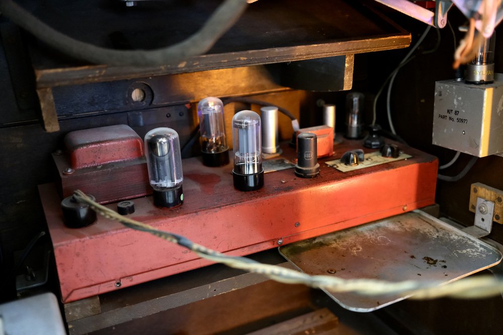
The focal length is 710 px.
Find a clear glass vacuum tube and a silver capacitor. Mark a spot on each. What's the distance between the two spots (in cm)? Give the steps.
Clear glass vacuum tube: pixel (247, 151), depth ≈ 79.2 cm
Silver capacitor: pixel (269, 129), depth ≈ 87.0 cm
Gap in the image plane ≈ 3.9 cm
Depth gap = 87.0 - 79.2 = 7.8 cm
Distance = √(gap in the image plane² + depth gap²) = √(3.9² + 7.8²) = 8.7 cm
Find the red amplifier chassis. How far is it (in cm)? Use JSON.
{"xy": [233, 219], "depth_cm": 75.2}
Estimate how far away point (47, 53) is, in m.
0.67
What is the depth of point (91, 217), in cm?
71.9
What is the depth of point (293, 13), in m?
0.79
